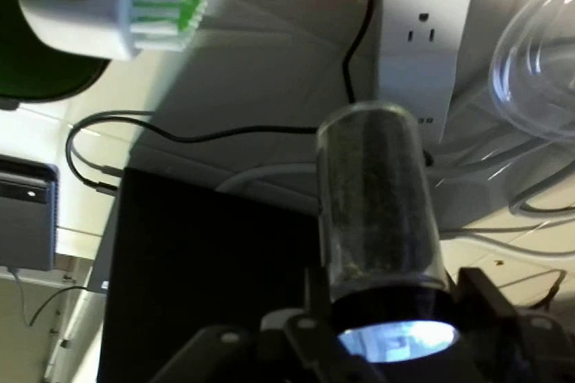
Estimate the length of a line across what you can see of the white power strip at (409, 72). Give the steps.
Real span ≈ 4.9 cm
Edge pixels: (377, 72), (455, 72)
Apparent span = 455 − 377 = 78 px
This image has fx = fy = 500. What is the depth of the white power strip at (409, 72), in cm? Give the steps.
Distance = focal length × real span / apparent span = 500 × 4.9 / 78 = 31.4 cm
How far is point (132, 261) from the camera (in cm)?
35.4
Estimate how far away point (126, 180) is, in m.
0.403
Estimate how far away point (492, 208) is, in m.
0.498
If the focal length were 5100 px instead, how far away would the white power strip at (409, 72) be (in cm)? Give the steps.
Distance = focal length × real span / apparent span = 5100 × 4.9 / 78 = 320.4 cm
